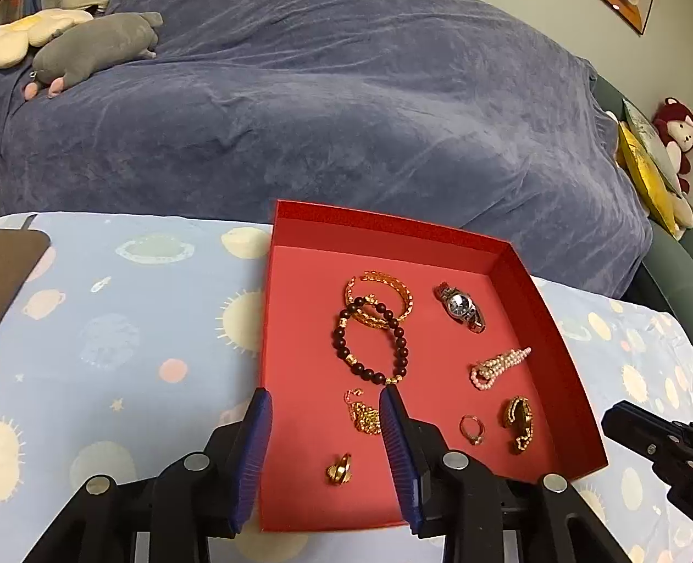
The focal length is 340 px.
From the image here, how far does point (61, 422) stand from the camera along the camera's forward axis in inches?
5.79

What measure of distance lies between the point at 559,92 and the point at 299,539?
5.175 ft

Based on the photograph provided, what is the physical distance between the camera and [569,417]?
0.712ft

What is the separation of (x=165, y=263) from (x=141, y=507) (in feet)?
0.791

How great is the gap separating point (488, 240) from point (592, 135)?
50.54 inches

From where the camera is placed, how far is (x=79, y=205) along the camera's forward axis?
2.087ft

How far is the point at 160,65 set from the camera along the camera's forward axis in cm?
70.2

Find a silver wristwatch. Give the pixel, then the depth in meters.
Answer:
[460, 306], 0.296 meters

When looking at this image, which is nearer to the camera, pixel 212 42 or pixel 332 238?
pixel 332 238

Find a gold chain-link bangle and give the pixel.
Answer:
(389, 293)

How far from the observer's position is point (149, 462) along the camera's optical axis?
153 mm

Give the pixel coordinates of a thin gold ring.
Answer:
[471, 429]

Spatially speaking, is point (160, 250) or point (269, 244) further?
point (269, 244)

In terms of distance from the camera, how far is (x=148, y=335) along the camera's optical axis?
0.694ft

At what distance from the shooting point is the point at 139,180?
2.124 ft

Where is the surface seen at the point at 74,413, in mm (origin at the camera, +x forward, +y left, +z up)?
(155, 174, -81)

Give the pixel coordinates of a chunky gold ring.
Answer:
(338, 468)

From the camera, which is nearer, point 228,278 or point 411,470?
point 411,470

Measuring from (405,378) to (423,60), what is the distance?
3.428ft

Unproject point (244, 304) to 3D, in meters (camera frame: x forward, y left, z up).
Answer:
(0.253, 0.078, -0.017)

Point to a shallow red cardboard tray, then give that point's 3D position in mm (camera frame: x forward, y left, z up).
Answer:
(521, 284), at (305, -172, 0)

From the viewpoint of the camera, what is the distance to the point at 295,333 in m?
0.245
